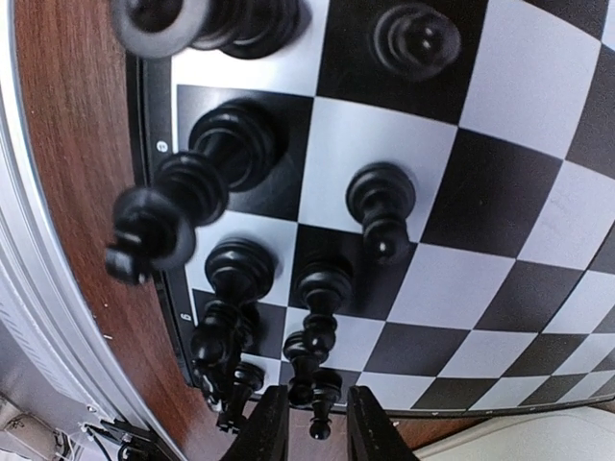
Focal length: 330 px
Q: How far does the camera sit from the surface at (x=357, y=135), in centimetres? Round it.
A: Approx. 7 cm
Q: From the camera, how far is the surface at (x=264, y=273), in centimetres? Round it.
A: Approx. 8 cm
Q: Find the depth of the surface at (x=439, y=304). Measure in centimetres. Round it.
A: Approx. 9 cm
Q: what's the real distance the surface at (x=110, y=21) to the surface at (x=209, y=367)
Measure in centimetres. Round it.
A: Approx. 10 cm
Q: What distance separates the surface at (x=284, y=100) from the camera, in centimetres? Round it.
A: Approx. 6 cm
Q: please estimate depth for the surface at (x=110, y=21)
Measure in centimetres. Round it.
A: Approx. 7 cm
